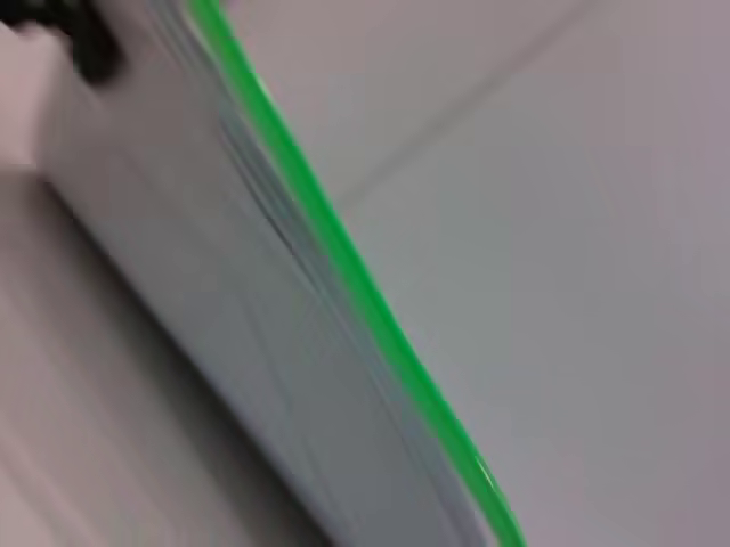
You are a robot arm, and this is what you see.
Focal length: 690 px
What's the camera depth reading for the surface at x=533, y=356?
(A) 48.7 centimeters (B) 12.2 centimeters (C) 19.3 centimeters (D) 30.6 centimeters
A
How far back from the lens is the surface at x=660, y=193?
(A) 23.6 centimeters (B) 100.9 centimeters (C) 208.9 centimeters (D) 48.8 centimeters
D
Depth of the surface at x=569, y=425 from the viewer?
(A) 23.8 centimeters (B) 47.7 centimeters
B
